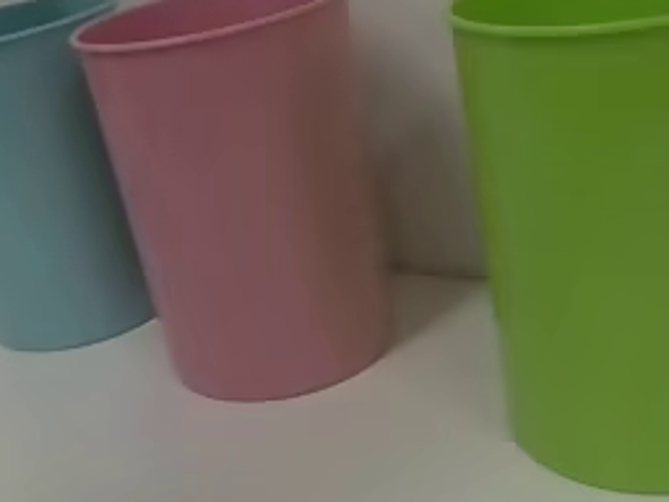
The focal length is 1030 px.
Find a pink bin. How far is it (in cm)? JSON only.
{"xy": [240, 157], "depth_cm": 52.2}
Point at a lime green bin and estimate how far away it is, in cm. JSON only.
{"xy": [646, 175], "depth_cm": 38.6}
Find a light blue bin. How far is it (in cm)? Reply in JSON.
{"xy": [27, 180], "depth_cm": 65.5}
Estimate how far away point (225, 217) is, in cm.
54.5
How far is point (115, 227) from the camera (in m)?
0.696
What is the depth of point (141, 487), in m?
0.554
